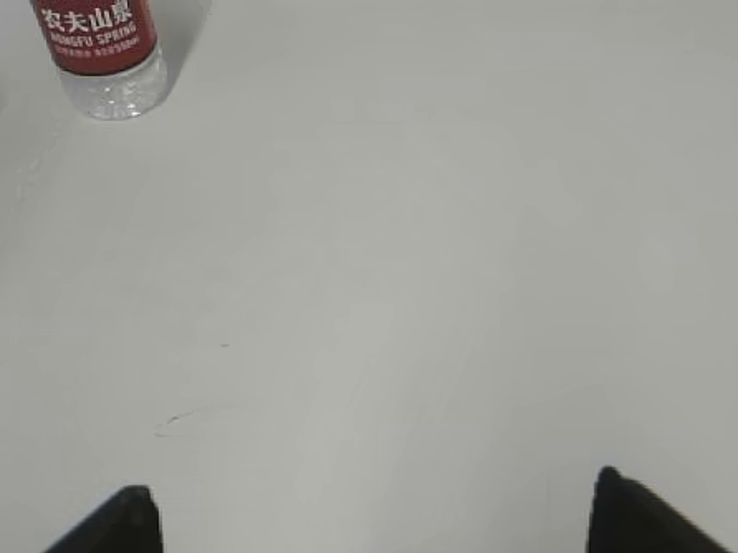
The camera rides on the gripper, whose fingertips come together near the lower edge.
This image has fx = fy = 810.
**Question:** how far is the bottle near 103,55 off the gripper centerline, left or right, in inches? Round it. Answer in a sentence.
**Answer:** The sideways correction needed to align the end effector with the bottle near 103,55 is 6 in to the left.

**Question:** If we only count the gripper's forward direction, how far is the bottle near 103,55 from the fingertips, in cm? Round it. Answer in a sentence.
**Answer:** Along the tool axis, the bottle near 103,55 sits beyond the tool tip by 41 cm.

